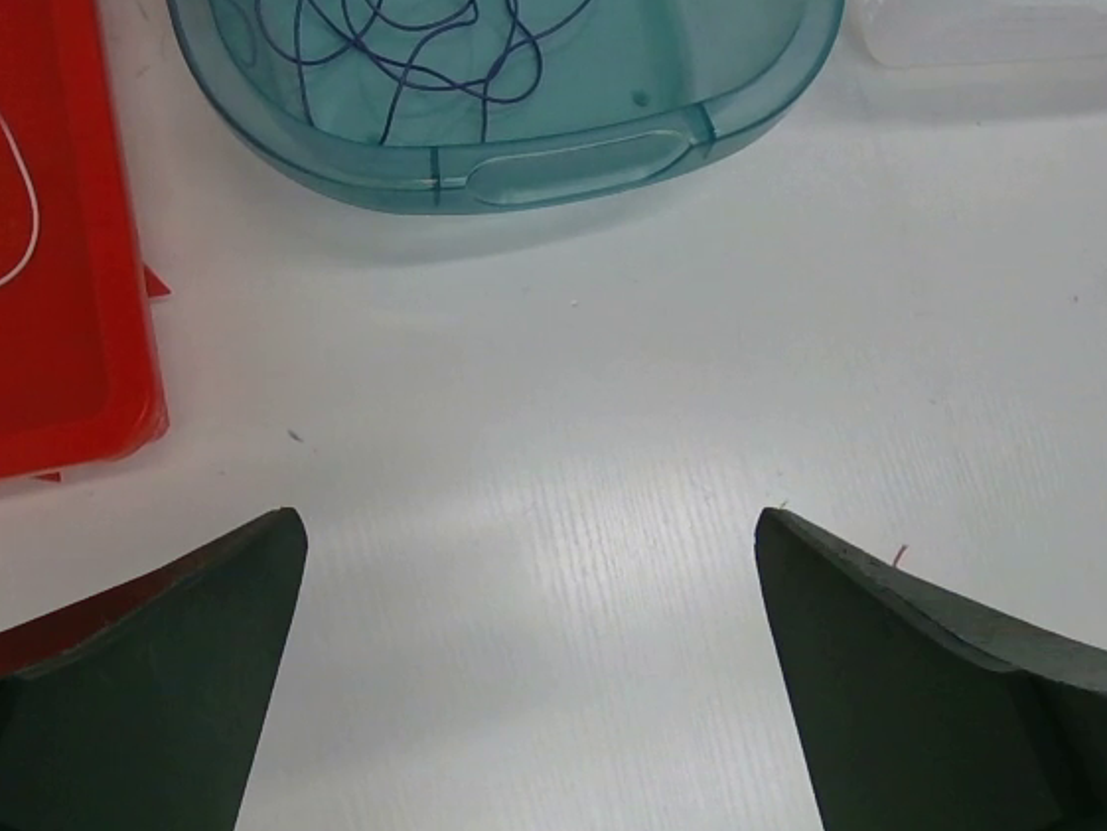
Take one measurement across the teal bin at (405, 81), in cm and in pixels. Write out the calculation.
Actual span ≈ 21.8 cm
Edge pixels: (200, 82), (808, 82)
Span in pixels = 808 - 200 = 608 px
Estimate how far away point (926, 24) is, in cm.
33.7
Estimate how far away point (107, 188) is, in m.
0.252
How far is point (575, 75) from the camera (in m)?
0.365
